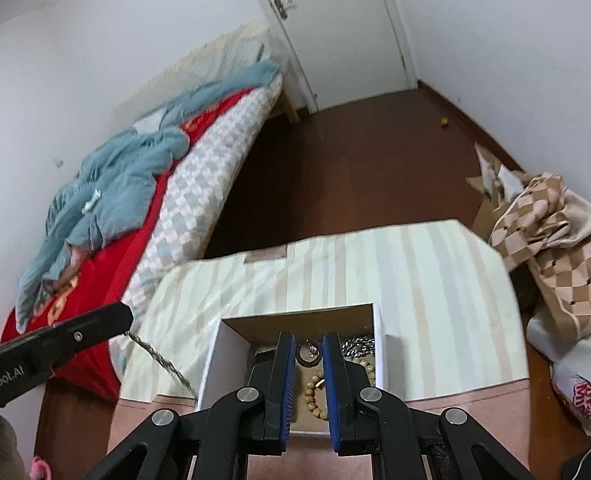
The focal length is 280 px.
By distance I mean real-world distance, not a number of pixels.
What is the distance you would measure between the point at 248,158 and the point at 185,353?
174.5 centimetres

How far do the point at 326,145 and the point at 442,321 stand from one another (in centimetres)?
152.8

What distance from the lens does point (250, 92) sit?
1.42 meters

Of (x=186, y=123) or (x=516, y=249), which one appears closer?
(x=516, y=249)

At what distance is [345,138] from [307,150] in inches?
9.82

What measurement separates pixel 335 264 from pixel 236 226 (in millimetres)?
1056

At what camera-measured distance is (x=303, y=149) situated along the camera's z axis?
5.624 ft

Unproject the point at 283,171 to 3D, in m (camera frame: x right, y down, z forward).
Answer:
(-0.069, -0.396, 1.584)

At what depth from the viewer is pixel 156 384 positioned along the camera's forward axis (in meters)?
0.35

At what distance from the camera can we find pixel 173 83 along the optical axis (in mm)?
1863

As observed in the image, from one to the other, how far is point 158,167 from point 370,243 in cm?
71.7

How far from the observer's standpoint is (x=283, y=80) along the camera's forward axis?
1.95m

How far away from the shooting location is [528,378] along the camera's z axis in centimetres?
18.0

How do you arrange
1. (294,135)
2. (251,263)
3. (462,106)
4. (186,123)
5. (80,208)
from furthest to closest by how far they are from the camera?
(294,135) → (186,123) → (462,106) → (80,208) → (251,263)

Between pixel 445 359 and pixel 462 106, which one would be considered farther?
pixel 462 106

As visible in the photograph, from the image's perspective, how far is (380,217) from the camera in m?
1.05

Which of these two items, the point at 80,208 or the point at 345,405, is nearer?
the point at 345,405

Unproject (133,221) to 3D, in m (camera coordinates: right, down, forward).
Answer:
(-0.425, -0.058, 0.643)

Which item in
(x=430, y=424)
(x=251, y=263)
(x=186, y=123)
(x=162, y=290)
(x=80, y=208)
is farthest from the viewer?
(x=186, y=123)

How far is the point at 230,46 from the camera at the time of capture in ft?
5.43

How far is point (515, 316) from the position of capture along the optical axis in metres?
0.23

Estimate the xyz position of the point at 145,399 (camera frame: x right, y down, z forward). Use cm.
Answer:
(-24.0, 24.1, 33.7)

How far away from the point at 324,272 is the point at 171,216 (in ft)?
1.56
